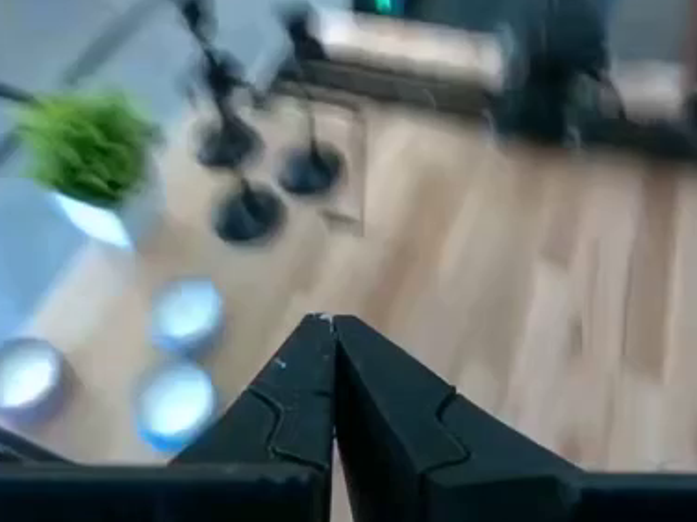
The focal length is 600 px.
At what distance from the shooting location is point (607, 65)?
31.02 inches

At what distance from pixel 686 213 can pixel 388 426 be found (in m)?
0.789

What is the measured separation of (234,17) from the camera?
2.431 meters

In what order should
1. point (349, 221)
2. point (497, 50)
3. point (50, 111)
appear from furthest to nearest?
point (497, 50)
point (349, 221)
point (50, 111)

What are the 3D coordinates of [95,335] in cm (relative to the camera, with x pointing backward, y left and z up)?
(-47.7, 21.0, -6.2)

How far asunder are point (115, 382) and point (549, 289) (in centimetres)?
46.9

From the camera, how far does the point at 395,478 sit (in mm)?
69

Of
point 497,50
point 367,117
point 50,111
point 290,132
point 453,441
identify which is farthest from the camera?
point 497,50

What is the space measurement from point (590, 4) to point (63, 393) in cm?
70.4

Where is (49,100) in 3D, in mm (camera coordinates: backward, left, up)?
(-414, 220, 118)

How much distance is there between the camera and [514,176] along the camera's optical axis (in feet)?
2.593

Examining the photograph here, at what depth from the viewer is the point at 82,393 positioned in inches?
17.63

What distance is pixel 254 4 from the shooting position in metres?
2.484

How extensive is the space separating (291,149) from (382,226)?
0.604 feet

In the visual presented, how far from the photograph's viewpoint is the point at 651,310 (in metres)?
0.675

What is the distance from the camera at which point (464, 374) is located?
62.8cm

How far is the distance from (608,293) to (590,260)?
46mm

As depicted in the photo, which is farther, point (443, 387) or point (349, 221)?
point (349, 221)

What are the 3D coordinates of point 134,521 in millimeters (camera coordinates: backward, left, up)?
(-34, 13, -15)

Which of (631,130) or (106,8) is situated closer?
(631,130)

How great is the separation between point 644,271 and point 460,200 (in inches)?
8.47

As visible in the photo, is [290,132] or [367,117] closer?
[290,132]

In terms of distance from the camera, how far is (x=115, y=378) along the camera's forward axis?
1.495 feet
